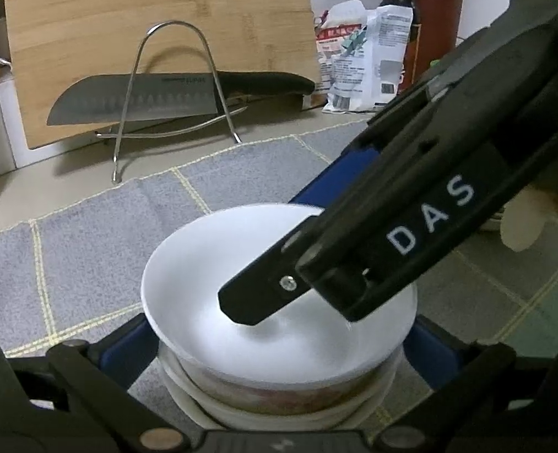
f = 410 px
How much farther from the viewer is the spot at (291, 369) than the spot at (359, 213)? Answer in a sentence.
Depth difference is 8.7 centimetres.
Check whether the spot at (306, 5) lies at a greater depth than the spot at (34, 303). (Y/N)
Y
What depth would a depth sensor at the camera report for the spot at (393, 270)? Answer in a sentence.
It's 8.1 centimetres away.
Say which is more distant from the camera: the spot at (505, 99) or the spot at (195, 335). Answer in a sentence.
I think the spot at (195, 335).
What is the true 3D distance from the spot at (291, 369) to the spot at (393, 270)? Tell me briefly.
approx 10.4 centimetres
